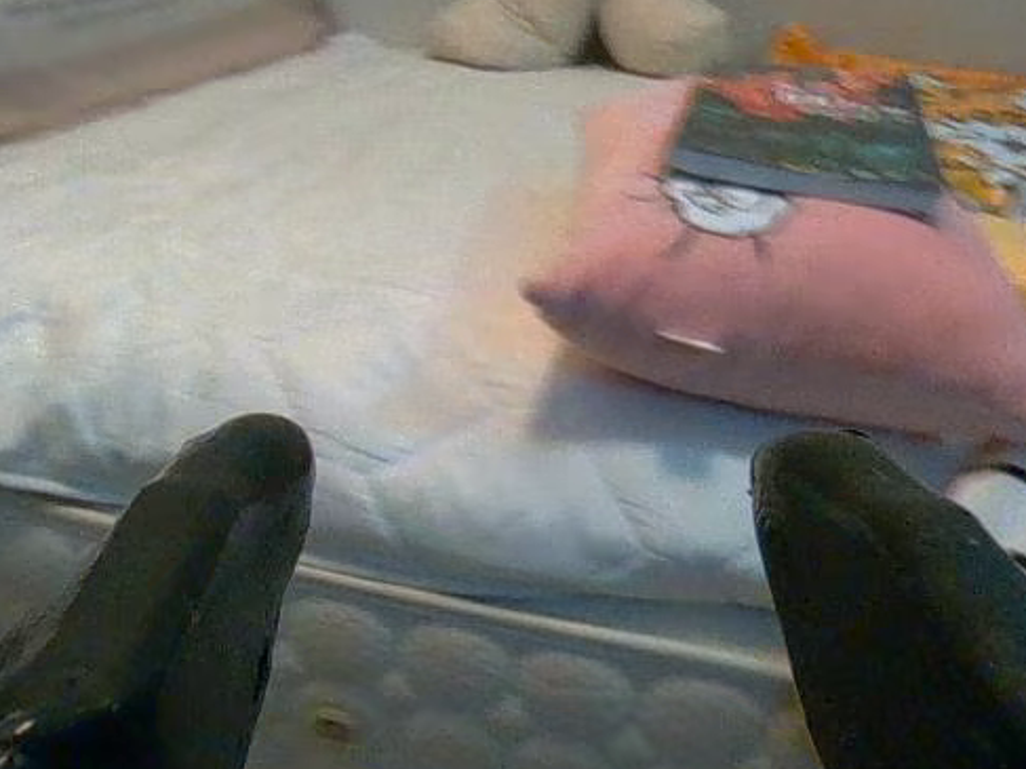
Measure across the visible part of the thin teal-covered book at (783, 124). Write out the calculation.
Real size: about 13.9 cm
Edge pixels: (689, 109), (932, 150)
Apparent size = sqrt((932 - 689)^2 + (150 - 109)^2) = 246 px
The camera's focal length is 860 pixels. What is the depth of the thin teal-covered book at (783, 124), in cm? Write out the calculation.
Distance from the camera = focal length * real size / apparent size = 860 * 13.9 / 246 = 48.6 cm
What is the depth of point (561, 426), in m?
0.49
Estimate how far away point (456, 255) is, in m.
0.67
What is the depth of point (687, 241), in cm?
43.5
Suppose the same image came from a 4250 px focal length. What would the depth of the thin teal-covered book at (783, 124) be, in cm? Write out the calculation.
Distance from the camera = focal length * real size / apparent size = 4250 * 13.9 / 246 = 240.1 cm
